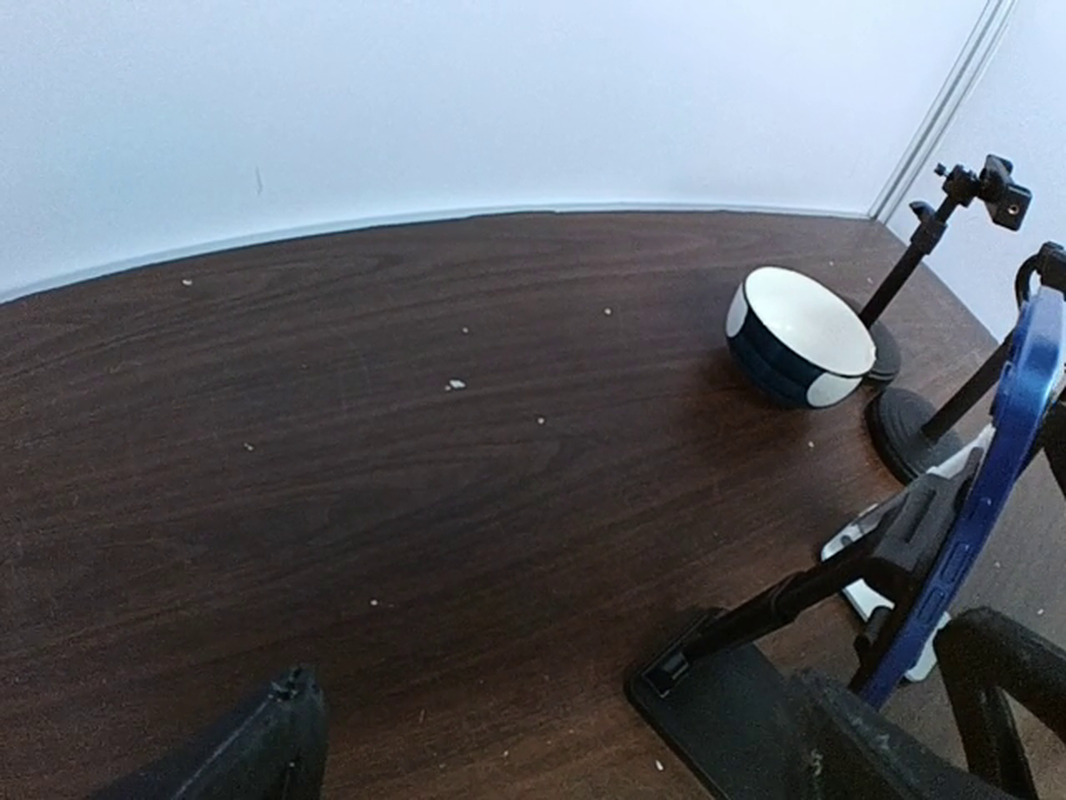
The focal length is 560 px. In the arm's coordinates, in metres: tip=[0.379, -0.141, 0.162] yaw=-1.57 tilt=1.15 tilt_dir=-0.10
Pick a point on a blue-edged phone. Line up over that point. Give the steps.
Blue-edged phone: pixel (1026, 382)
Spot straight below the gripper: (476, 772)
Offset right in the picture ≈ 0.070 m
Offset up in the picture ≈ 0.032 m
Picture right, in the arm's axes = (cos(yaw), sin(yaw)) = (cos(-1.57), sin(-1.57)) = (0.001, -1.000)
Picture up, in the arm's axes = (-sin(yaw), cos(yaw)) = (1.000, 0.001)
Move = offset right × picture right + offset up × picture up = 0.070 × (0.001, -1.000) + 0.032 × (1.000, 0.001) = (0.032, -0.070) m
New position = tip + move = (0.379, -0.141) + (0.032, -0.070) = (0.411, -0.211) m
Distance to move = √(0.032² + (-0.070)²) = 0.077 m
Lined up already (within 0.02 m)? 0.077 ≥ 0.02, so no
